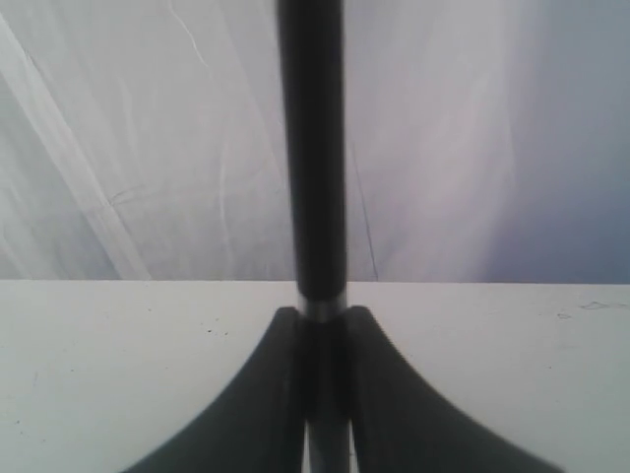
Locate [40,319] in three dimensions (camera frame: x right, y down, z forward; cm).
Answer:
(-34.1, 13.0, 61.0)

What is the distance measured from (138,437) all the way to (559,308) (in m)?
0.373

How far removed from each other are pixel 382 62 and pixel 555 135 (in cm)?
17.3

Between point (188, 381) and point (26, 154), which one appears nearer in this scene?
point (188, 381)

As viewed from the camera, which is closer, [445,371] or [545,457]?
[545,457]

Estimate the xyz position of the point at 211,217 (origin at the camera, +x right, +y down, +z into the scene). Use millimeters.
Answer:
(-140, 3, 659)

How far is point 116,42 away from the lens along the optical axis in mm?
551

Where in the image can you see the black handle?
(310, 148)

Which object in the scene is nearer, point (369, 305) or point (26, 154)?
point (369, 305)

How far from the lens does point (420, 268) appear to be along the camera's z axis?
0.588 meters

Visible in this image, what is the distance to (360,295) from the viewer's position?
496mm

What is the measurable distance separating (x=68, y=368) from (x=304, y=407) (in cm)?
49.2

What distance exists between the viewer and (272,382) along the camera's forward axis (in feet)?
0.276

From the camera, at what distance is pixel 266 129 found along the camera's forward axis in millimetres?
558

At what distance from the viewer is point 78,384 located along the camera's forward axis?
48.7cm

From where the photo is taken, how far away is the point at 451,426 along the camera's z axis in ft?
0.224

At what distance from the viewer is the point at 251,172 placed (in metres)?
0.598

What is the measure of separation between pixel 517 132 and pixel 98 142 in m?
0.513
